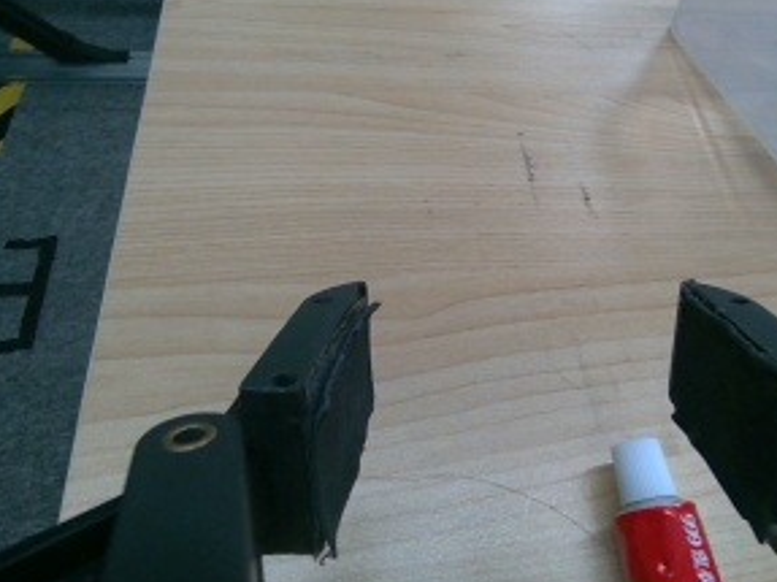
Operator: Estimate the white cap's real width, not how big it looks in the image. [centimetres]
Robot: 1.4
